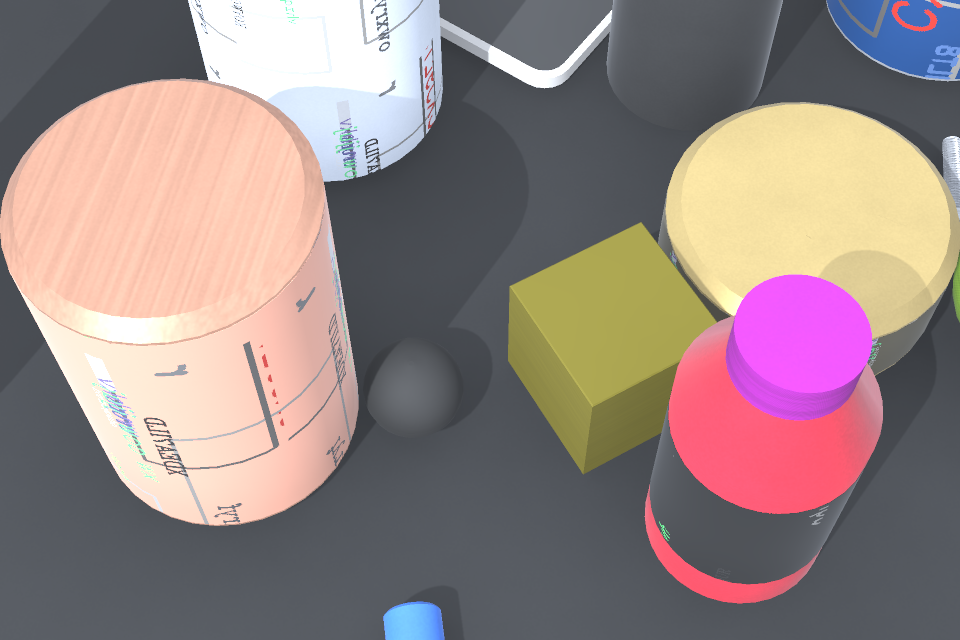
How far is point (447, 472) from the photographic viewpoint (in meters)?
0.412

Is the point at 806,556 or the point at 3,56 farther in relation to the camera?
the point at 3,56

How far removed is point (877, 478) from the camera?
410 mm

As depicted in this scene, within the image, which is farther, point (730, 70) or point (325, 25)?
point (730, 70)

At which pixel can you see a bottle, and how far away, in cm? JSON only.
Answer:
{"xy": [764, 440], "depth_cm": 32.3}

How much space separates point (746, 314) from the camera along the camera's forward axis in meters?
0.317

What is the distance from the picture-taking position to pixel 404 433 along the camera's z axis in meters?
0.403

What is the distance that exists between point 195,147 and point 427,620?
5.33 inches

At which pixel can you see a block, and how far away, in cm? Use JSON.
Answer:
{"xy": [604, 342], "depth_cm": 38.4}

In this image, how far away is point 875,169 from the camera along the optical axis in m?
0.422

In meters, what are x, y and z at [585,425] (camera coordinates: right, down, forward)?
(0.028, 0.028, 0.388)

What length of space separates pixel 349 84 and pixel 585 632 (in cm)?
16.9

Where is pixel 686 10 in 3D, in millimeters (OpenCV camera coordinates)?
(61, -91, 425)

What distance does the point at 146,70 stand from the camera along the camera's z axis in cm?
48.8

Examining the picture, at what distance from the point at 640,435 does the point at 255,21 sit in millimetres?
158

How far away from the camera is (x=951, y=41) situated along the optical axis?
462 millimetres

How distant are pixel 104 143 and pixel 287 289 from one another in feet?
0.188

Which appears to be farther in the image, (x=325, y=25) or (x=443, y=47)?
(x=443, y=47)

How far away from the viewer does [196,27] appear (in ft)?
1.403
